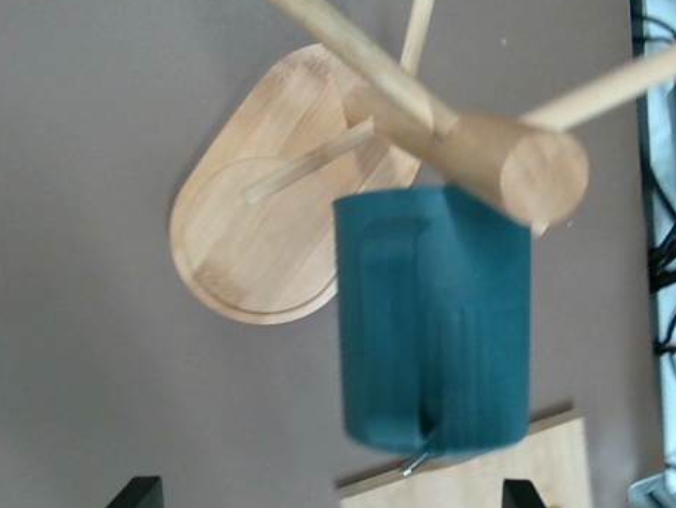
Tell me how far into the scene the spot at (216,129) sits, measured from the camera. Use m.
It's 0.409 metres away.
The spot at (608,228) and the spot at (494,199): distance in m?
Just about 0.374 metres.
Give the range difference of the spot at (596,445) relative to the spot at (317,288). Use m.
Around 0.099 metres deeper.
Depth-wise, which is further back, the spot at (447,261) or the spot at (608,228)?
The spot at (608,228).
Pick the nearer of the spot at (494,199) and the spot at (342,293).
The spot at (494,199) is nearer the lens.
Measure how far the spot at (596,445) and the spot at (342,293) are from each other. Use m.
Estimated: 0.454 metres.
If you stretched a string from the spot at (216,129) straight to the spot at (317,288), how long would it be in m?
About 0.136 metres, straight-line.
